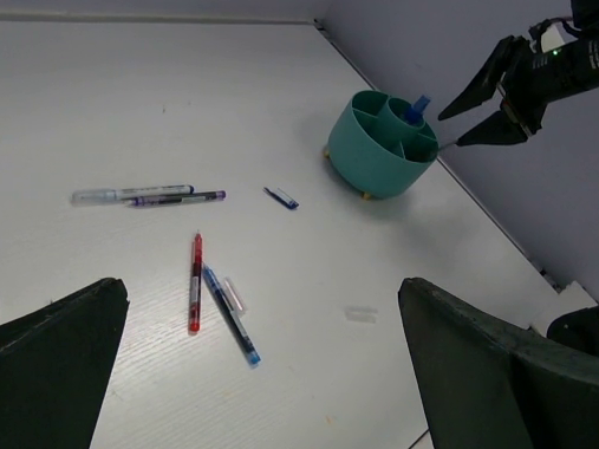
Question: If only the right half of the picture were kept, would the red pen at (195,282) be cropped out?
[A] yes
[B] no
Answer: [A]

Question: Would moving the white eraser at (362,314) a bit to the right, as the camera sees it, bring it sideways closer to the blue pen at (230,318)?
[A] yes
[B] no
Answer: [B]

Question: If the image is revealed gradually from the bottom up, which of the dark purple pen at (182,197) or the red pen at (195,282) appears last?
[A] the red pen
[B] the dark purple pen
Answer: [B]

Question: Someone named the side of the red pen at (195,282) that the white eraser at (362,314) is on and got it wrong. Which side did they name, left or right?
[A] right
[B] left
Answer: [B]

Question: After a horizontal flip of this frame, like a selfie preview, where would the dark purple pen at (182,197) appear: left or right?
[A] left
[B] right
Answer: [B]

